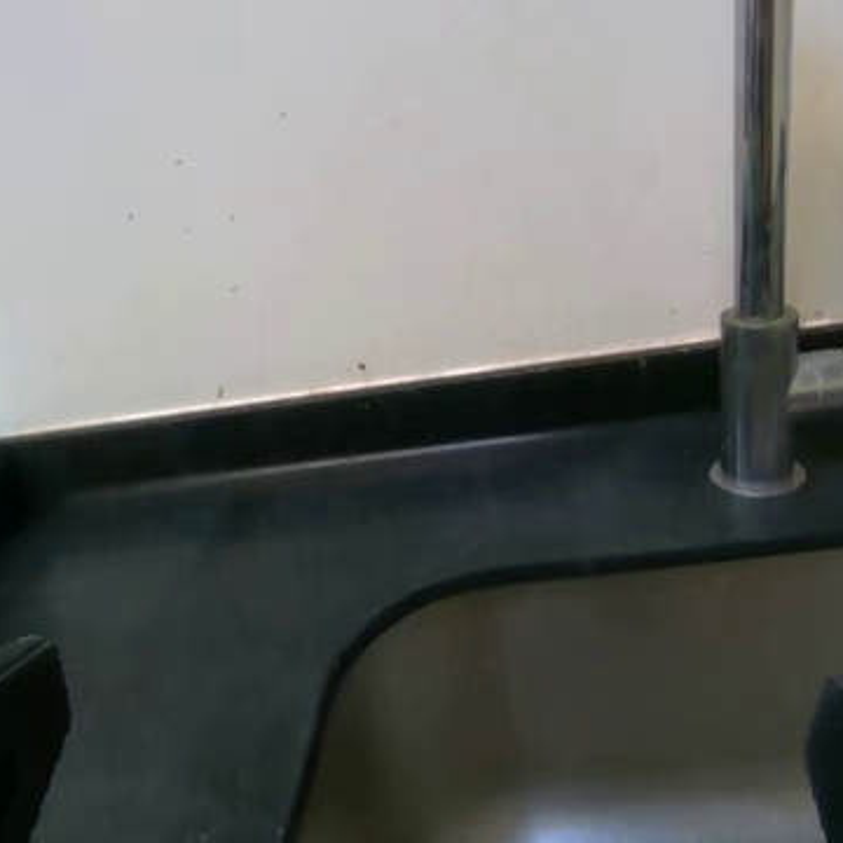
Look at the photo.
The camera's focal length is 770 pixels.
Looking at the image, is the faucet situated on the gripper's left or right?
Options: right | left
right
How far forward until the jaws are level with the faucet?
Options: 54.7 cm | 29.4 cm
29.4 cm
